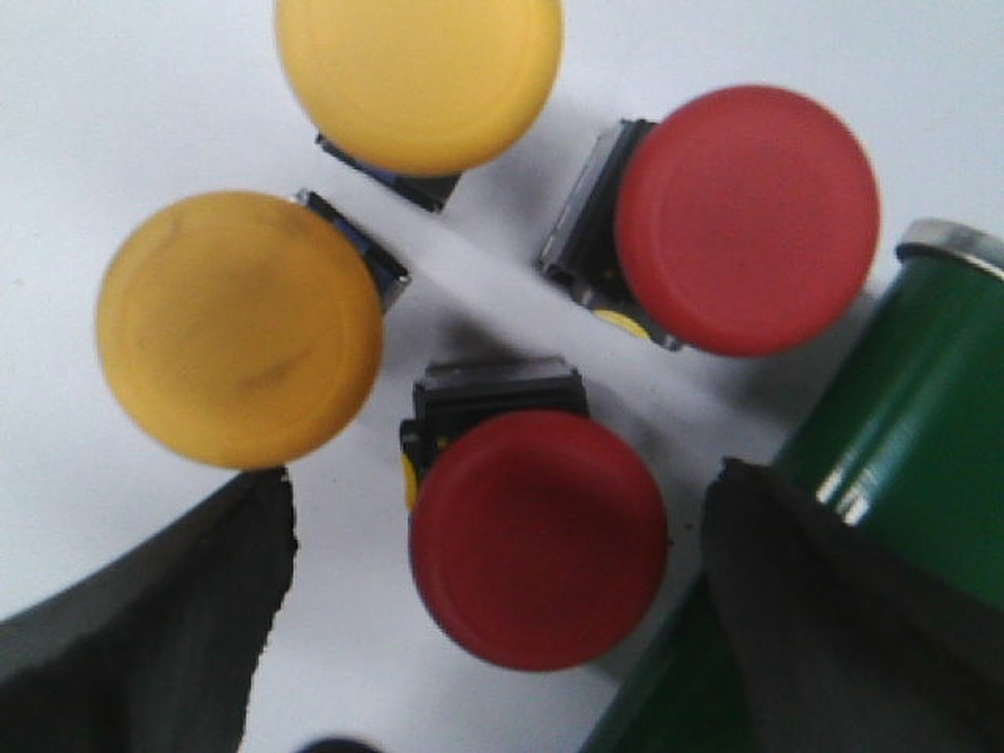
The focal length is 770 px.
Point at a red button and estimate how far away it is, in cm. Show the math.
Position in the image: (537, 538)
Edge pixels: (538, 411), (538, 670)
Span in the image = 670 - 411 = 259 px
True span ≈ 3.8 cm
Distance from the camera = focal length × true span / span in the image = 770 × 3.8 / 259 = 11.3 cm
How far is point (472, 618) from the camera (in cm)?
11.1
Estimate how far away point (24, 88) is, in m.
0.166
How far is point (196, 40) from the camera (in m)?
0.169
